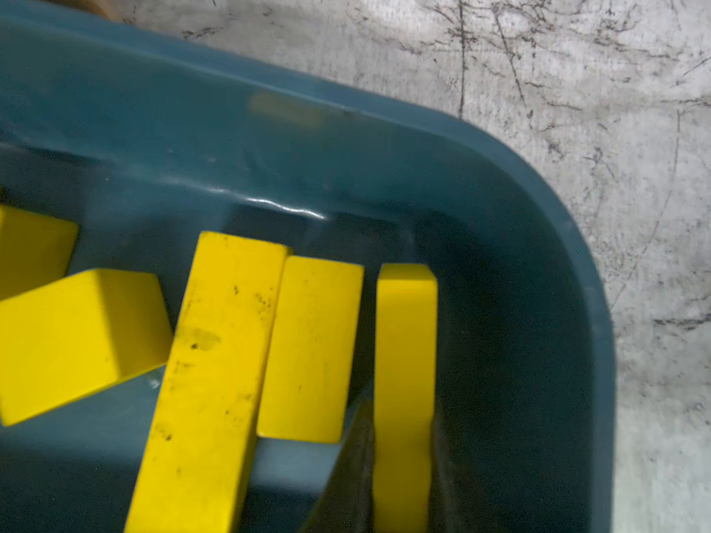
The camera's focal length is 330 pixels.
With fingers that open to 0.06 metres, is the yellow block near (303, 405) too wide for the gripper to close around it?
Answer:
no
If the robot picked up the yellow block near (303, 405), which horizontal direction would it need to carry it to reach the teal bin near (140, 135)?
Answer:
left
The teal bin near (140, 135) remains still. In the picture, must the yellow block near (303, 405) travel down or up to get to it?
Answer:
up
